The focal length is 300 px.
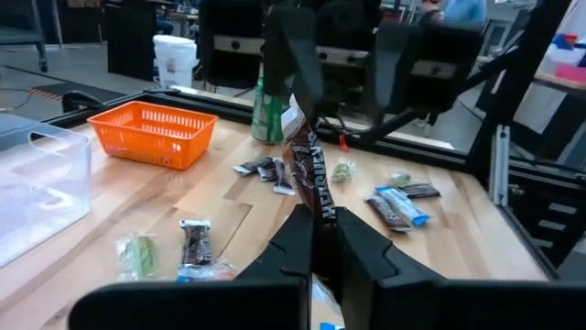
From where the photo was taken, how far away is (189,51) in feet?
11.413

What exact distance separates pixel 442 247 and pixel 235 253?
0.826ft

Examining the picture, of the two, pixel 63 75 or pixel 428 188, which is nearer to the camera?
pixel 428 188

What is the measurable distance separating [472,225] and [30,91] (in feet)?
13.296

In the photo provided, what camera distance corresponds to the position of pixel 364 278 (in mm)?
64

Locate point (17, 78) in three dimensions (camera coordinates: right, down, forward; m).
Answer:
(-3.115, -1.000, 3.296)

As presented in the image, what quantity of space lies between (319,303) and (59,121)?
0.499 metres

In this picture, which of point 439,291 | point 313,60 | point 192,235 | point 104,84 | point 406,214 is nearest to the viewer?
point 439,291

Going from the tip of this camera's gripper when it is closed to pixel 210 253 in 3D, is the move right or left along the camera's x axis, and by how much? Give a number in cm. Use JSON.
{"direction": "left", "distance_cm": 9.3}

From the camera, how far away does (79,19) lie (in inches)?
179.13

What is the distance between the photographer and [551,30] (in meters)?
0.463

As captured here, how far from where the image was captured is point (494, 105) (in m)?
0.534

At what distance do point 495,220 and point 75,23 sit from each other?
596.2 centimetres

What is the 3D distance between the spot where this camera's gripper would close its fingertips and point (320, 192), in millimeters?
18

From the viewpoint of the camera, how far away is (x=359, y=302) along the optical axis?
68mm

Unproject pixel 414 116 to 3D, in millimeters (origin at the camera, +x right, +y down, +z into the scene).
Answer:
(228, -97, 567)

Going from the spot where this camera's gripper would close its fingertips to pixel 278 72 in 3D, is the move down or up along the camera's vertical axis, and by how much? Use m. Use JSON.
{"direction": "up", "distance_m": 0.080}

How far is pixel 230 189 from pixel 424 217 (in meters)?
0.267

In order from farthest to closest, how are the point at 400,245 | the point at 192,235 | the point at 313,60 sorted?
the point at 400,245 > the point at 192,235 > the point at 313,60

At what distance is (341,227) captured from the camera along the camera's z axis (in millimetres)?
86

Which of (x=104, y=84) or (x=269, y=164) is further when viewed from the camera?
(x=104, y=84)

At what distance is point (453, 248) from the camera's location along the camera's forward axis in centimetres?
36.6

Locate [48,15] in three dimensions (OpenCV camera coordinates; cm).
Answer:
(-353.1, -218.1, 420.7)

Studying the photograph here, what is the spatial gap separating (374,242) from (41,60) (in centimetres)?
494.7

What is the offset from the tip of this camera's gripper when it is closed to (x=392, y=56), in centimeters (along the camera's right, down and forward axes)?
(4.6, -8.4, 6.3)

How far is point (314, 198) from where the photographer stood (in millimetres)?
95

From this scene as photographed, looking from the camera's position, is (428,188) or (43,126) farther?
(428,188)
